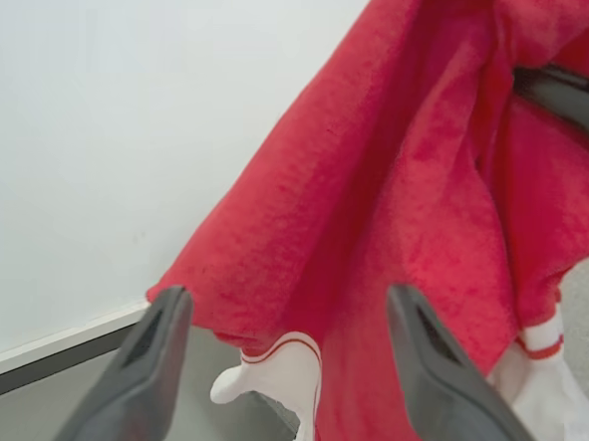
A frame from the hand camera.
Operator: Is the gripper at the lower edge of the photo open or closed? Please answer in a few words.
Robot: It is open
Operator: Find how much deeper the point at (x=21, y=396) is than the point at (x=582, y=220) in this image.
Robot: Roughly 20.2 inches farther from the camera.
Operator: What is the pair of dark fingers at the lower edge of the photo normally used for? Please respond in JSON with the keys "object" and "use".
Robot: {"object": "gripper fingers", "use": "grasping and holding objects"}
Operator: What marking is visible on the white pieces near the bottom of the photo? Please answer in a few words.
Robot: A thin red stripe
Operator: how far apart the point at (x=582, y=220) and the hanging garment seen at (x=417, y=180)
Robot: It comes to 2.1 inches.
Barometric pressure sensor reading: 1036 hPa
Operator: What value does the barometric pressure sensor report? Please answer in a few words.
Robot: 1036 hPa
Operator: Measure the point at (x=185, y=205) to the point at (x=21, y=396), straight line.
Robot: About 14.5 inches.
